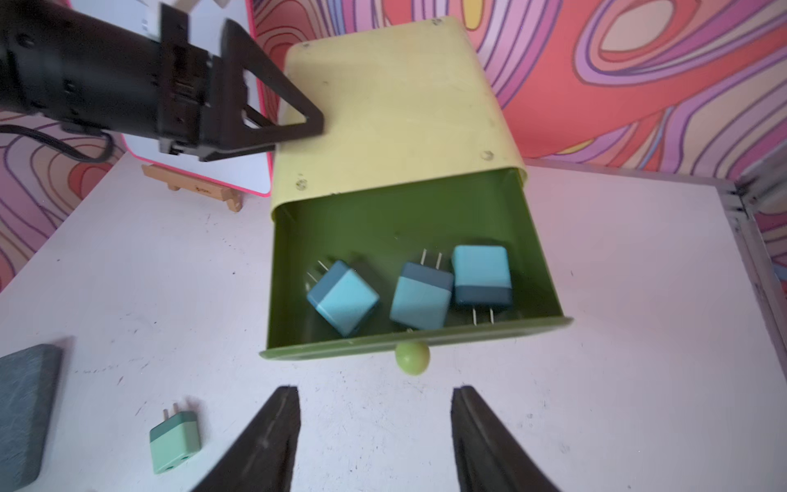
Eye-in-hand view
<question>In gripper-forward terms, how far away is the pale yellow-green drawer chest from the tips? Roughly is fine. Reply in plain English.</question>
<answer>Along where the gripper points, the separation between its tips and the pale yellow-green drawer chest is 19 cm.</answer>
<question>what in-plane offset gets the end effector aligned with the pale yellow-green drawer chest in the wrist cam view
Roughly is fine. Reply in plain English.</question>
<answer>Before approaching the pale yellow-green drawer chest, the arm must first move 1 cm to the right and 8 cm up.</answer>
